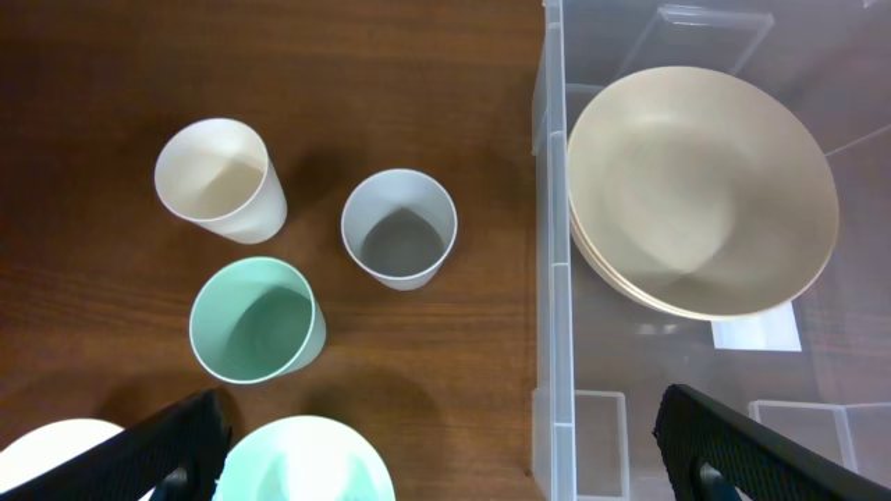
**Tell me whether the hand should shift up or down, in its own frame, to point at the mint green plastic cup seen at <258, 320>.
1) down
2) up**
1

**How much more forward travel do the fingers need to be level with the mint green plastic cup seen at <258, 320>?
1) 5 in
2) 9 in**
2

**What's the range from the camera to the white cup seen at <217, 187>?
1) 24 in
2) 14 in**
2

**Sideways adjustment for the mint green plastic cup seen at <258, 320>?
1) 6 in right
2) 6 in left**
2

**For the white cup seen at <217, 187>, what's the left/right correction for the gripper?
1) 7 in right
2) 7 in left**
2

